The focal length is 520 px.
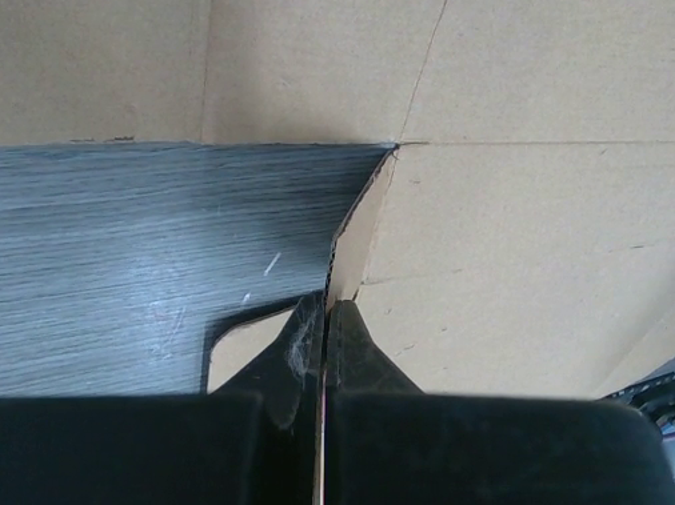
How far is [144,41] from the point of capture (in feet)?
0.356

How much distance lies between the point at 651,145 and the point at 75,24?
0.211 m

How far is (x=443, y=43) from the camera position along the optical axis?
5.45 inches

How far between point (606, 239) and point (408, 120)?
148 mm

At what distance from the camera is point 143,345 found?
0.178m

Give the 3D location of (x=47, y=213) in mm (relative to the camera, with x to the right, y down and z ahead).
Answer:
(-74, -10, 131)

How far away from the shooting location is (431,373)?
0.880ft

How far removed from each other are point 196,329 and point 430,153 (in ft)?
0.326

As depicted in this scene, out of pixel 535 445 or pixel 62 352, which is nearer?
pixel 535 445

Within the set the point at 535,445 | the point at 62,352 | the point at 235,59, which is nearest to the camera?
the point at 535,445

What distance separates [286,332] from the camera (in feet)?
0.375

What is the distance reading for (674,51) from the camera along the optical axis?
0.178 meters

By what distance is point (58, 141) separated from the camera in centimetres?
12.0

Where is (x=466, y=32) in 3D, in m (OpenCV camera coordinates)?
(0.035, -0.059, 0.139)

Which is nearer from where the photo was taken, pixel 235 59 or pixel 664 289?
pixel 235 59

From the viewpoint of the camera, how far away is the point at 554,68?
16.2cm

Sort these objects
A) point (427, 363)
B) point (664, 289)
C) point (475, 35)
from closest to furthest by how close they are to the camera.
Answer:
point (475, 35)
point (427, 363)
point (664, 289)

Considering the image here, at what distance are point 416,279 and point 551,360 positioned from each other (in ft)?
0.523

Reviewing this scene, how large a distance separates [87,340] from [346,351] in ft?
0.344

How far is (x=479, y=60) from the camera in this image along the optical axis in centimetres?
14.7

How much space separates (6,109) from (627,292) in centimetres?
30.9

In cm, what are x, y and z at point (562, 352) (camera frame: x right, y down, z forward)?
(13.6, 6.1, 32.0)

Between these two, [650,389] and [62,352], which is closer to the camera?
[62,352]
